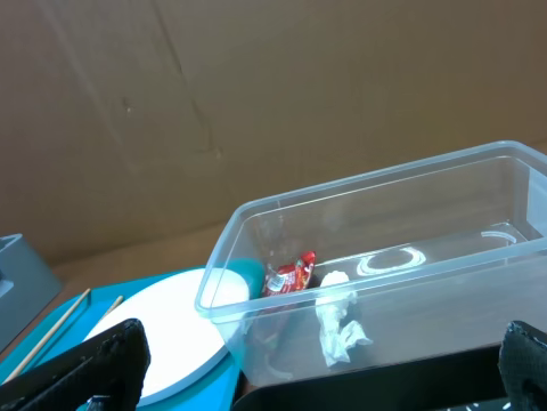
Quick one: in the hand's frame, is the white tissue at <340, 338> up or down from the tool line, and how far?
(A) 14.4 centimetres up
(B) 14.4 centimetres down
B
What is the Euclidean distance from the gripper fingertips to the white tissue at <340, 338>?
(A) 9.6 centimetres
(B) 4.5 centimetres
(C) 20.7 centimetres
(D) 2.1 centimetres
C
